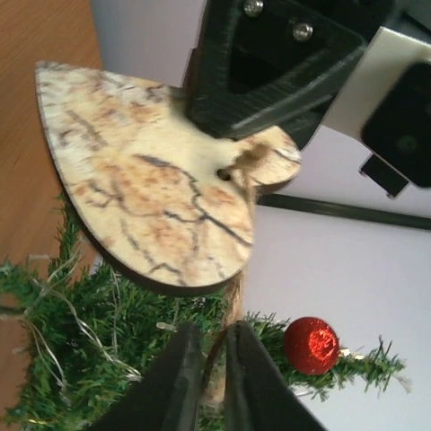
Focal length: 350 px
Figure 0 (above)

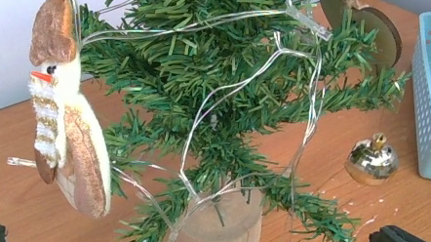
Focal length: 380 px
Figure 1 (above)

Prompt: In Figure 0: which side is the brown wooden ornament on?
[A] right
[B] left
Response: B

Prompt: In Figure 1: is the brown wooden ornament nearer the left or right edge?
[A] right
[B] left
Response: A

